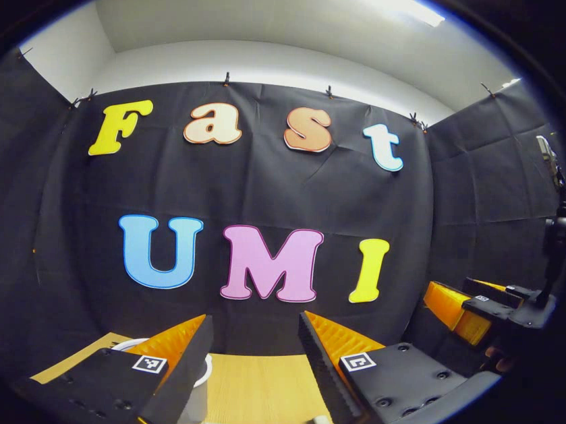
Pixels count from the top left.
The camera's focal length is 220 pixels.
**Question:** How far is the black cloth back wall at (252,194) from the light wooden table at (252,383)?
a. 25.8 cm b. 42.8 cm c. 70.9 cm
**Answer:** c

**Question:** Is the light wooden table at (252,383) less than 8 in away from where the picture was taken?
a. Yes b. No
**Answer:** b

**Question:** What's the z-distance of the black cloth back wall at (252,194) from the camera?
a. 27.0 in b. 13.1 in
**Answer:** a

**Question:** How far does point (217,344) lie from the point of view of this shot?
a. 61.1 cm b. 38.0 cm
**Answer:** a

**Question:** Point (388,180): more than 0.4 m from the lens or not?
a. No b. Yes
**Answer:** b

